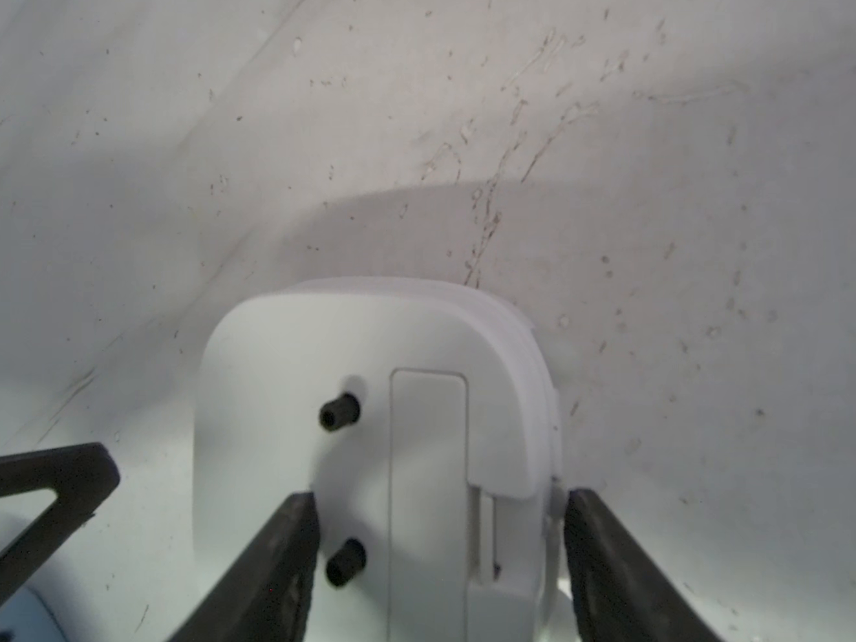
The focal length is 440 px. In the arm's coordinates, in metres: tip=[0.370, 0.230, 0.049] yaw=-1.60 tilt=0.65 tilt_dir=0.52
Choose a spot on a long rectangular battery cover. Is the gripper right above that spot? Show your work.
Long rectangular battery cover: at (429, 458)
Spot straight below the gripper: (440, 514)
Gap right in the picture ≈ 0.000 m
Gap up in the picture ≈ 0.013 m
Picture right, in the arm's axes = (cos(yaw), sin(yaw)) = (cos(-1.60), sin(-1.60)) = (-0.029, -1.000)
Picture up, in the arm's axes = (-sin(yaw), cos(yaw)) = (1.000, -0.029)
Move = gap right × picture right + gap up × picture up = 0.000 × (-0.029, -1.000) + 0.013 × (1.000, -0.029) = (0.013, 0.000) m
New position = tip + move = (0.370, 0.230) + (0.013, 0.000) = (0.383, 0.230) m
Distance to move = √(0.013² + 0.000²) = 0.013 m
Lined up (within 0.02 m)? 0.013 < 0.02, so yes
